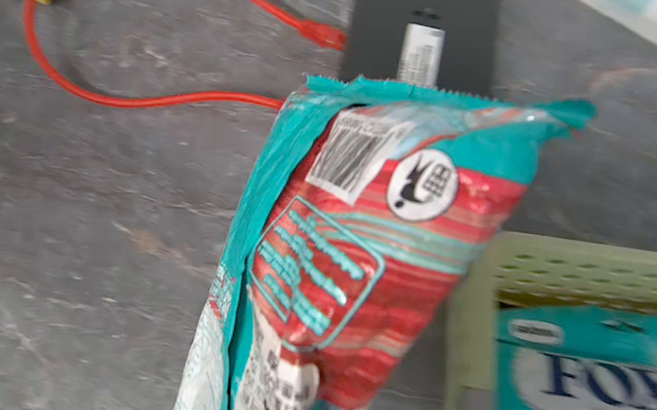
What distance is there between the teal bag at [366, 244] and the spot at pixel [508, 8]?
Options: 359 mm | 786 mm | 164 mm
359 mm
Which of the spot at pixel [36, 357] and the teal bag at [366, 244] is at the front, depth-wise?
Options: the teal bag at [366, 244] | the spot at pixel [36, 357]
the teal bag at [366, 244]
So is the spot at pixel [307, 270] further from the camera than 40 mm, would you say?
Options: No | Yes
Yes
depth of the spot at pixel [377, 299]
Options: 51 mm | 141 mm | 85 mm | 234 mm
85 mm
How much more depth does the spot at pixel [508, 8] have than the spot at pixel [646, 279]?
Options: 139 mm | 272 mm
139 mm
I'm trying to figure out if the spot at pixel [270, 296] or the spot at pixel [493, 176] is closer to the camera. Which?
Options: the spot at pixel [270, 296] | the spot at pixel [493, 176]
the spot at pixel [493, 176]
